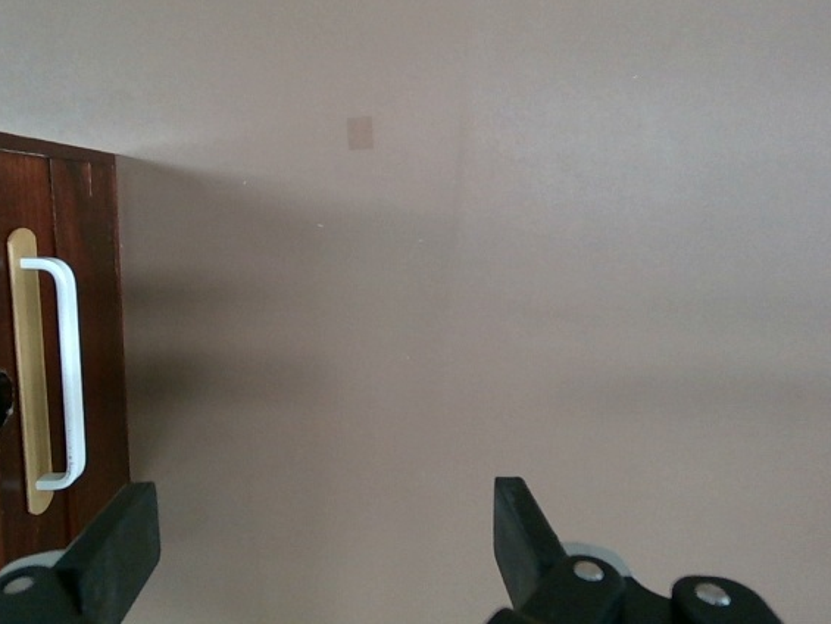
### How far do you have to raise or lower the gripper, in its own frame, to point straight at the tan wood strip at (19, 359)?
Down: 0.042 metres

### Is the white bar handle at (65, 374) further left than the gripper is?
Yes

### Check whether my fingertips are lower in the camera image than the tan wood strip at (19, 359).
Yes

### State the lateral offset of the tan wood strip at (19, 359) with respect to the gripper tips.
Left: 0.226 metres

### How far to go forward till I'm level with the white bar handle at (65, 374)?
0.239 metres

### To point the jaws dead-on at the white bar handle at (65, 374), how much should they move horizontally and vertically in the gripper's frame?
Left: 0.201 metres and down: 0.056 metres

